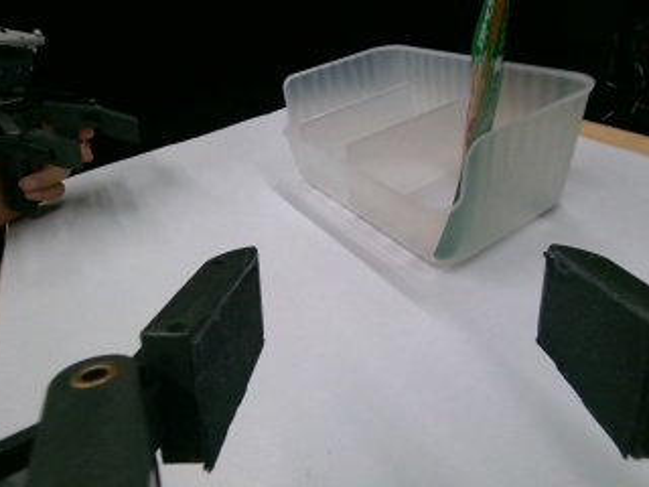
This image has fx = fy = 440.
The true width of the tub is two hundred thirty-five millimetres.
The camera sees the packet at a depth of two hundred forty millimetres.
